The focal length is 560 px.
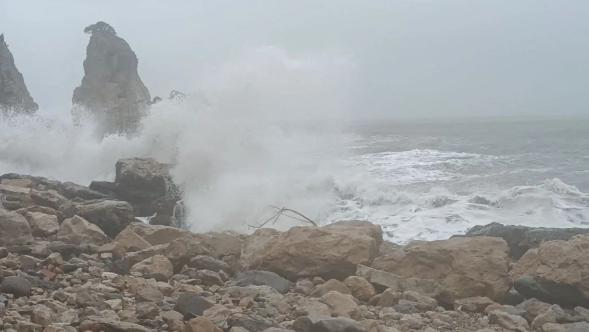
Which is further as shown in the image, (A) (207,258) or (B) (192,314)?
(A) (207,258)

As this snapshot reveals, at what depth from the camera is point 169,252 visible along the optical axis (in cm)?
464

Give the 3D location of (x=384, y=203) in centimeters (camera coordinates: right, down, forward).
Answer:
(195, 82, 1206)

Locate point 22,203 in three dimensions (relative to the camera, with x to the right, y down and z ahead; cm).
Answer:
(-315, 44, 643)

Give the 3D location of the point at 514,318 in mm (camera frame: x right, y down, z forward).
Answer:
(1401, 968, 3531)

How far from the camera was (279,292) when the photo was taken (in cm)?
401

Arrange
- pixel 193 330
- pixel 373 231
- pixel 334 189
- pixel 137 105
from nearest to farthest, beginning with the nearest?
pixel 193 330, pixel 373 231, pixel 334 189, pixel 137 105

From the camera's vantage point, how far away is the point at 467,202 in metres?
11.5

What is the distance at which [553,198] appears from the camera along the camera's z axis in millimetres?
11438

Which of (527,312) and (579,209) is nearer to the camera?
(527,312)

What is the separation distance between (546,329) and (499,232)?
2840mm

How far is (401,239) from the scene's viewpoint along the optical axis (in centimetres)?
873

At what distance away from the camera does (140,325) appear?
267cm

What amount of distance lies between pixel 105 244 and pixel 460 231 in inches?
235

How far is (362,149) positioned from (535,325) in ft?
79.5

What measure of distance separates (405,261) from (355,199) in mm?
8056

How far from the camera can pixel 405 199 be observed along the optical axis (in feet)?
39.3

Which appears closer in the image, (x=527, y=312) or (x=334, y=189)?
(x=527, y=312)

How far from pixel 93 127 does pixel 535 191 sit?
691 inches

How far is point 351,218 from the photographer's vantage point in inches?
445

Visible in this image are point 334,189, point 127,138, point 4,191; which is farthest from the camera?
point 127,138

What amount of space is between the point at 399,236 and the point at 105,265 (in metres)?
5.69

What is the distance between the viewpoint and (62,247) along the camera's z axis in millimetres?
4488
